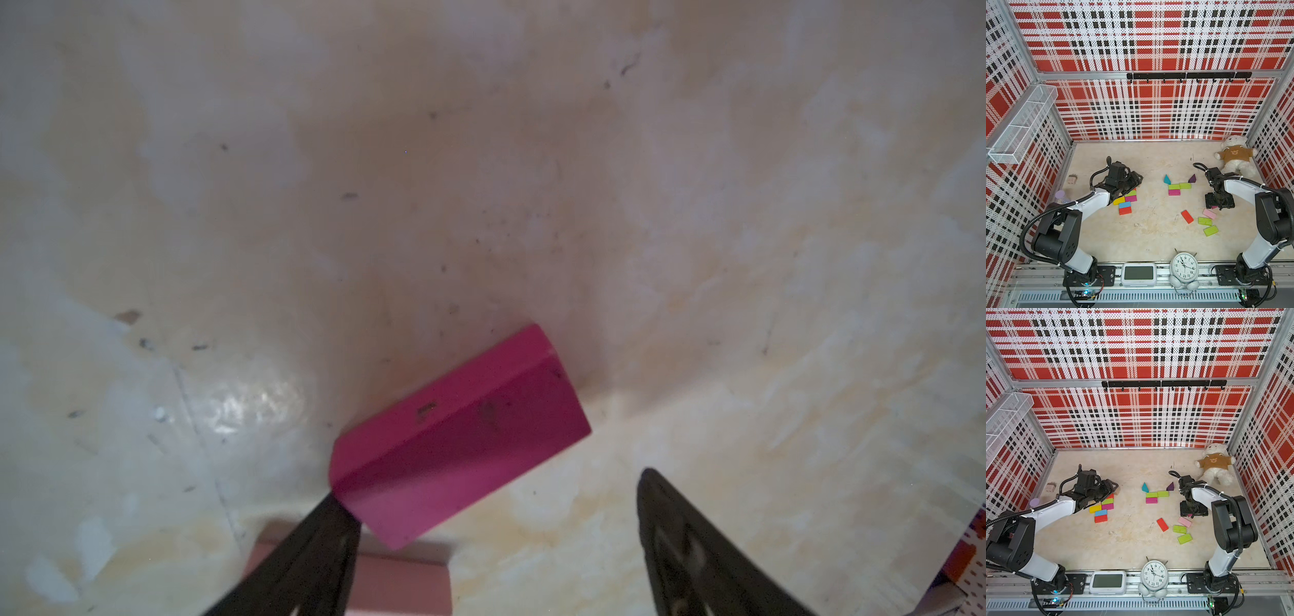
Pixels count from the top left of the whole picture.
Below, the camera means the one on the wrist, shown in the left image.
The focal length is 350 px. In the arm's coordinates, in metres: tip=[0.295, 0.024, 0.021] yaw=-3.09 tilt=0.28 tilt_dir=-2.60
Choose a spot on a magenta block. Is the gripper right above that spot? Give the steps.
Magenta block: at (459, 426)
Where the gripper would land: (496, 501)
Offset right in the picture ~ -0.010 m
Offset up in the picture ~ 0.026 m
Picture right, in the arm's axes = (cos(yaw), sin(yaw)) = (cos(-3.09), sin(-3.09)) = (-0.999, -0.052)
Picture up, in the arm's axes = (-sin(yaw), cos(yaw)) = (0.052, -0.999)
Move = offset right * picture right + offset up * picture up = -0.010 * (-0.999, -0.052) + 0.026 * (0.052, -0.999) = (0.011, -0.025) m
Goal = tip + move = (0.295, 0.024) + (0.011, -0.025) = (0.306, -0.001) m
Length of the move = sqrt(0.011**2 + (-0.025)**2) = 0.027 m
Lined up (within 0.02 m)? 0.027 >= 0.02, so no
